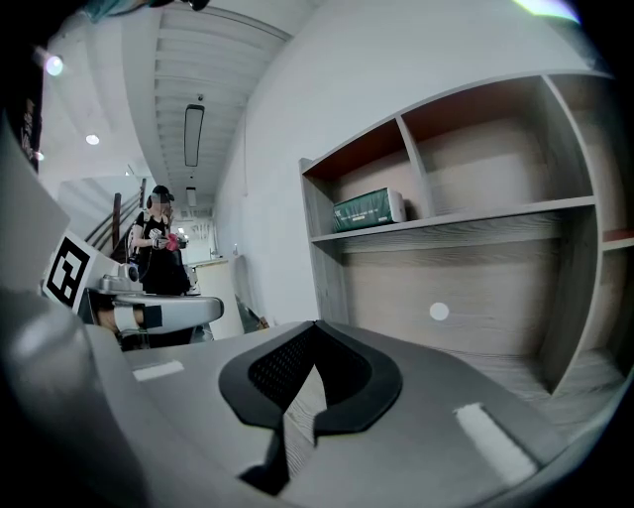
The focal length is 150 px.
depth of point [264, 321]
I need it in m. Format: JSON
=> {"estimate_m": 0.978}
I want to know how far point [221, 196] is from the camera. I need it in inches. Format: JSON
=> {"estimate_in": 93.9}
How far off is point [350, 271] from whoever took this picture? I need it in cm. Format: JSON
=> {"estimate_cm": 49.7}
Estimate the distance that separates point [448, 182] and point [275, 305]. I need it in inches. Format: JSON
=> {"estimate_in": 43.6}
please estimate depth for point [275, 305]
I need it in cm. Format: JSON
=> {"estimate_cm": 101.3}
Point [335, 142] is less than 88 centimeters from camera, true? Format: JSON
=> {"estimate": true}
